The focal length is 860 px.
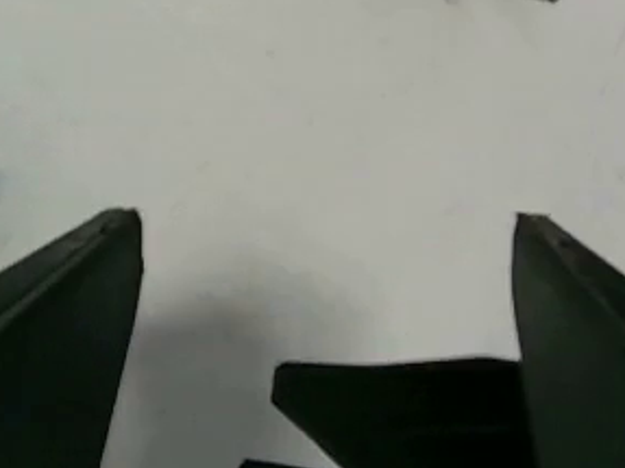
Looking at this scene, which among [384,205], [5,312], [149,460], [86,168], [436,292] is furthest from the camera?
[436,292]

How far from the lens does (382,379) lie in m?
0.277

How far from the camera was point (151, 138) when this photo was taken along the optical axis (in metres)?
0.298

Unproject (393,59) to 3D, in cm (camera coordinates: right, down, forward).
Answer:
(3.7, -8.0, 38.5)

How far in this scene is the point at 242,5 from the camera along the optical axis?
1.001ft

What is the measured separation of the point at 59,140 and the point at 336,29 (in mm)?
131

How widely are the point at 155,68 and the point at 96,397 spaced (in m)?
0.179

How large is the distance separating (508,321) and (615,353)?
1.675 feet

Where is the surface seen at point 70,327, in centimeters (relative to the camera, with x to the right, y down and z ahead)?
(-3.2, 1.2, 11.7)

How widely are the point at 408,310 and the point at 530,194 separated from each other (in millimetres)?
128

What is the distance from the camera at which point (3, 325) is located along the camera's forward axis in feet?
0.317

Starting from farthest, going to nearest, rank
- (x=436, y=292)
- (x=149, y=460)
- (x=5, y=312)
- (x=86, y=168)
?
(x=436, y=292) → (x=149, y=460) → (x=86, y=168) → (x=5, y=312)

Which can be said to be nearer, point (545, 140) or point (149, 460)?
point (149, 460)

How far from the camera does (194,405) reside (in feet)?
1.211

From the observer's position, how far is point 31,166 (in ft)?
0.877

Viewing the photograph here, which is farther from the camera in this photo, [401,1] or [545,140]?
[545,140]

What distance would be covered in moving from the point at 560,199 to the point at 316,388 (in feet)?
1.186

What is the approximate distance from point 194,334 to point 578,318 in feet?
0.867

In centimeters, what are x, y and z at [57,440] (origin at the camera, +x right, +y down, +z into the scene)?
(-3.2, 2.6, 11.4)

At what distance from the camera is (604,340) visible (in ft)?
0.301

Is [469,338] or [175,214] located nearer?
[175,214]

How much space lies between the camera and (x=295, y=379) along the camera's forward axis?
0.898 ft

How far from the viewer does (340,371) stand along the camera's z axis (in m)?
0.279
